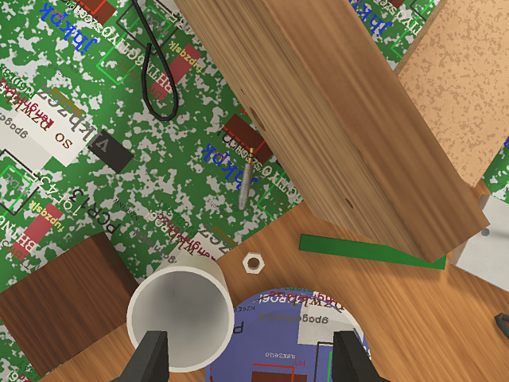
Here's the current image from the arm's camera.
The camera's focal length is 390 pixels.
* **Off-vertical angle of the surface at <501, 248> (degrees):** 90
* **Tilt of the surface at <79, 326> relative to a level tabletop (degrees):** 0
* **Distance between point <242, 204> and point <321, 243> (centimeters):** 7.4
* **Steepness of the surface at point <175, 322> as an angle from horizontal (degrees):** 84
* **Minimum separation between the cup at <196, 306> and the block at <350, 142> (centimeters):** 8.1
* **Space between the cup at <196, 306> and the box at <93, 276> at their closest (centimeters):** 1.7
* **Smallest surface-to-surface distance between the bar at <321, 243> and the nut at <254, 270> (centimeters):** 3.2
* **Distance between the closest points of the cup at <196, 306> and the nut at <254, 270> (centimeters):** 1.8
